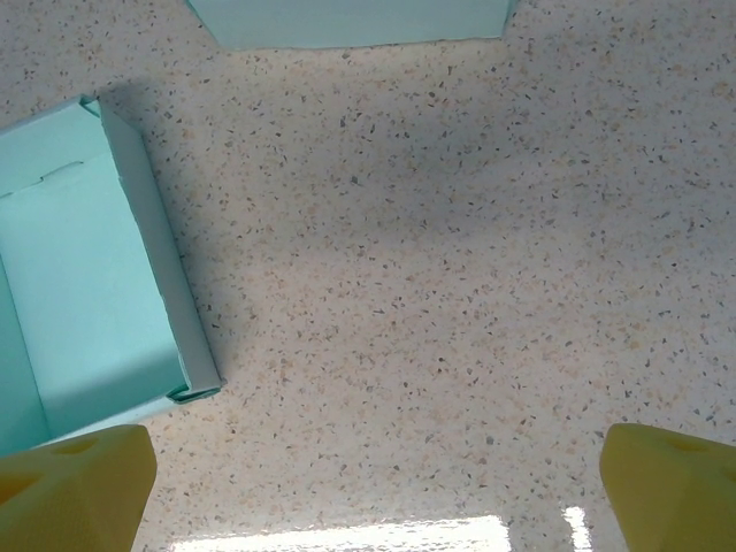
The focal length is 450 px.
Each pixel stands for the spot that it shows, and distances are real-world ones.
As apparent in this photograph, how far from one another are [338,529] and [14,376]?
18.5cm

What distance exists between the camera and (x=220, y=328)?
23.4cm

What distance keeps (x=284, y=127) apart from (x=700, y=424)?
247mm

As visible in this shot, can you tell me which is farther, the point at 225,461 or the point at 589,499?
the point at 225,461

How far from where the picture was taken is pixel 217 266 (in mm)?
236

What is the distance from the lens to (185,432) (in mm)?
231

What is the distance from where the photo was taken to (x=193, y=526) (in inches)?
8.93

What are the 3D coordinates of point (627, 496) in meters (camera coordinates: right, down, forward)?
(0.050, 0.041, 0.086)

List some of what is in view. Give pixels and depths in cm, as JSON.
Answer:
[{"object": "tray", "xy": [345, 18], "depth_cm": 21.6}]

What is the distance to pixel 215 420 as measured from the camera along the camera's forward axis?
23.0 cm

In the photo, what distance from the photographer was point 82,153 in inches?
9.51

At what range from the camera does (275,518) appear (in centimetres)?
22.2

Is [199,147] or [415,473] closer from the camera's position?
[415,473]

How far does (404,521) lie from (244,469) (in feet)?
0.273

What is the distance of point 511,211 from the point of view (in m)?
0.221

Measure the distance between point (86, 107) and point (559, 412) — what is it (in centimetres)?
26.5

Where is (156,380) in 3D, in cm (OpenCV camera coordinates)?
(-11.1, 5.2, 23.4)
